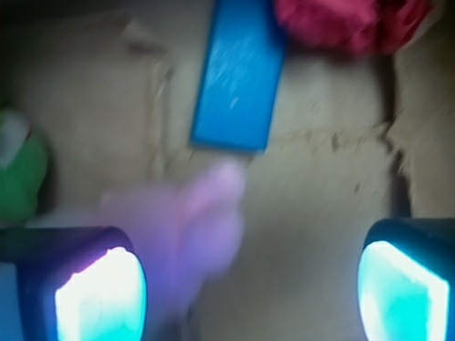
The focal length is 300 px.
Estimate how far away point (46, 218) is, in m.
0.121
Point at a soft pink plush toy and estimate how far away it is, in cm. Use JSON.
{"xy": [184, 228], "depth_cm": 13.0}
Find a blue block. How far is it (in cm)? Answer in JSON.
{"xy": [238, 33], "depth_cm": 12.3}
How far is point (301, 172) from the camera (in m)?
0.139
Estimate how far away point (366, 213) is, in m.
0.140
